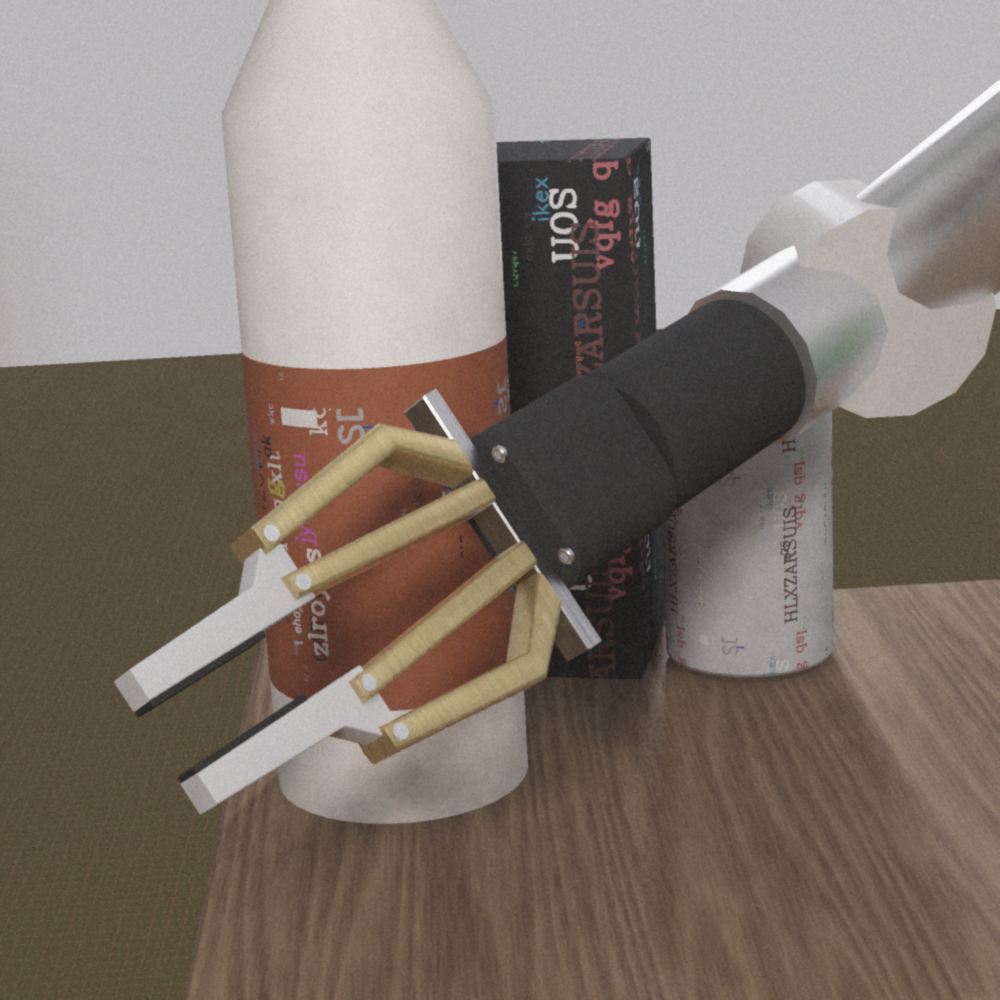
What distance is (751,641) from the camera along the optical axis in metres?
0.786

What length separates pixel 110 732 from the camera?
2770 millimetres

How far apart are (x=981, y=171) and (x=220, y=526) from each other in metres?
3.136

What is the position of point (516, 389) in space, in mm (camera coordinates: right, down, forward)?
(6, -42, 781)

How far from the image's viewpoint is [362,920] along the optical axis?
622 mm

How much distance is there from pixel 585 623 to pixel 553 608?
1.2cm

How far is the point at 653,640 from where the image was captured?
833mm

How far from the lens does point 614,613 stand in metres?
0.798

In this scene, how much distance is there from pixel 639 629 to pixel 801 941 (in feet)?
0.720

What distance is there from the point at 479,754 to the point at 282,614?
0.585 ft

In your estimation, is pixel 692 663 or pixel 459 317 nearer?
pixel 459 317

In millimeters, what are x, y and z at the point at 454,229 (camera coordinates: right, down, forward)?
(-14, -85, 645)

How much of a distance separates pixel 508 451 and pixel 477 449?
11mm

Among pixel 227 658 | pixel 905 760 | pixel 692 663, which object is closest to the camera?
pixel 227 658

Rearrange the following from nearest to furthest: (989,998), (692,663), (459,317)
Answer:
(989,998) → (459,317) → (692,663)

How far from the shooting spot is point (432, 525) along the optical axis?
0.563 metres

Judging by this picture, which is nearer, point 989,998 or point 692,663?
point 989,998

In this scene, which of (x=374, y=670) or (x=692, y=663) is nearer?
(x=374, y=670)

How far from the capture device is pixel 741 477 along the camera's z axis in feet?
2.521

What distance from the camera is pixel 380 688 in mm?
534

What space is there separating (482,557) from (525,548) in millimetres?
101

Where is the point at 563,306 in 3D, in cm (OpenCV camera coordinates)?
(2.4, -7.2, 76.9)

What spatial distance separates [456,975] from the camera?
1.924 feet
